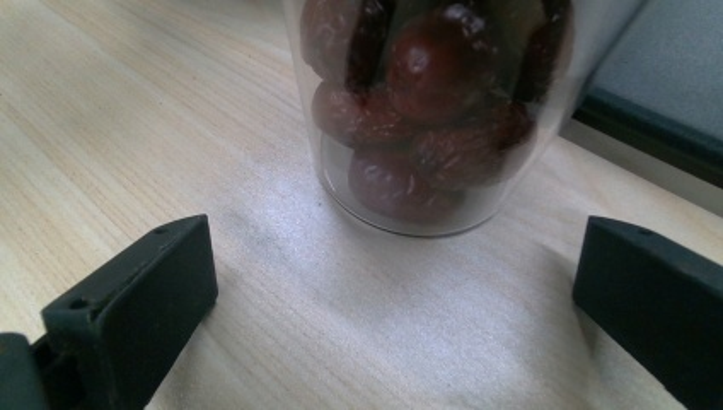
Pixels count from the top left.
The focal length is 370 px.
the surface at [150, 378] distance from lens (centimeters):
6.4
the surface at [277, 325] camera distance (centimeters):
9.3
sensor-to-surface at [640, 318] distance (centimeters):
6.8
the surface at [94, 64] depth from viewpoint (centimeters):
13.5
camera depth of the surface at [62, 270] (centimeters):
9.9
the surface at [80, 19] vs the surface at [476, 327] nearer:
surface at [476, 327]
